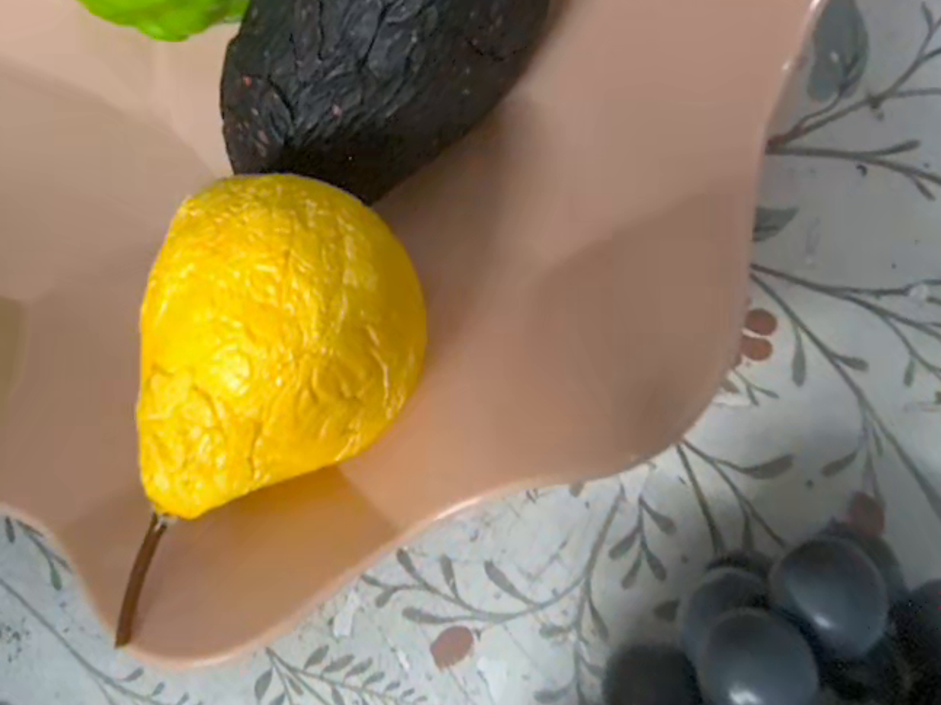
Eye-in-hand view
Question: What's the grasp width for the small yellow fruit at (284, 297)?
a. 27.0 cm
b. 9.1 cm
c. 15.7 cm
d. 5.3 cm
Answer: d

